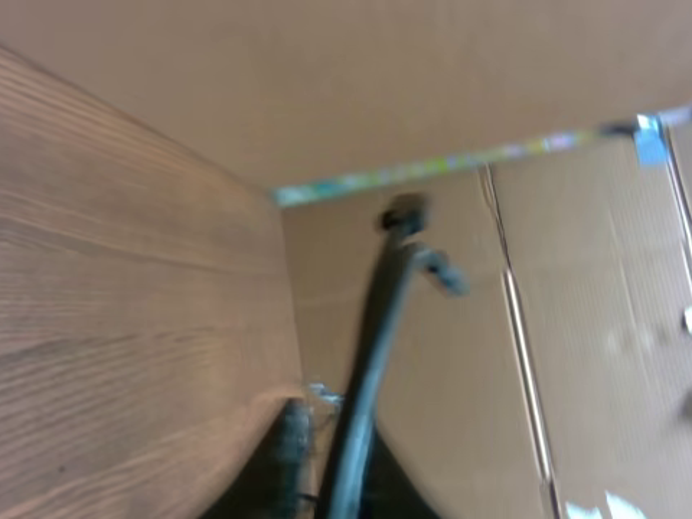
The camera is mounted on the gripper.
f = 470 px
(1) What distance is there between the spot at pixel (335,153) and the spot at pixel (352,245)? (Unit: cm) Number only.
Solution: 25.5
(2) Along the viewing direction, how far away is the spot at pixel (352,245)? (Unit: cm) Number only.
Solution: 97.4
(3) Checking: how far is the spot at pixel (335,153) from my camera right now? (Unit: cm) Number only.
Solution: 76.6
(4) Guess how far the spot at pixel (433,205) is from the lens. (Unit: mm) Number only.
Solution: 944
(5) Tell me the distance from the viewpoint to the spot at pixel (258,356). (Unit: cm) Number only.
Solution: 77.9
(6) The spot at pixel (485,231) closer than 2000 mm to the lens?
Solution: yes
